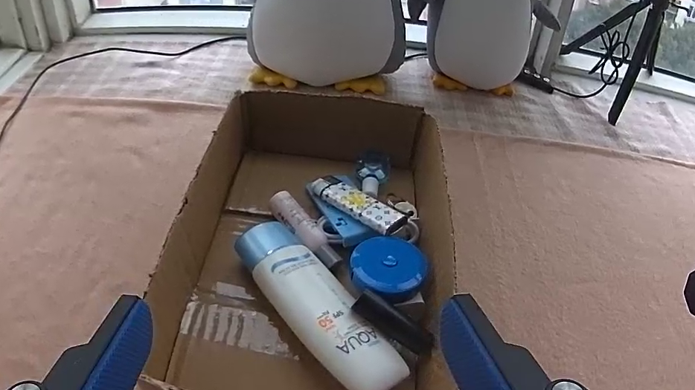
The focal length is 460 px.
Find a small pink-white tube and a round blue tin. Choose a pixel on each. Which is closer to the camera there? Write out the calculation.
Small pink-white tube: at (294, 215), depth ≈ 33.5 cm
Round blue tin: at (388, 267), depth ≈ 28.0 cm
Compare the depths: 28.0 < 33.5
Closer: round blue tin
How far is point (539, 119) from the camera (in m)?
0.48
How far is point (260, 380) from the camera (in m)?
0.26
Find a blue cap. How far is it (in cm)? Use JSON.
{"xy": [264, 244], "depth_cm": 30.6}
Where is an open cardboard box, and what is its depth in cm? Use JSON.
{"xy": [193, 204], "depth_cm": 30.6}
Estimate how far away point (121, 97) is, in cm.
49.2
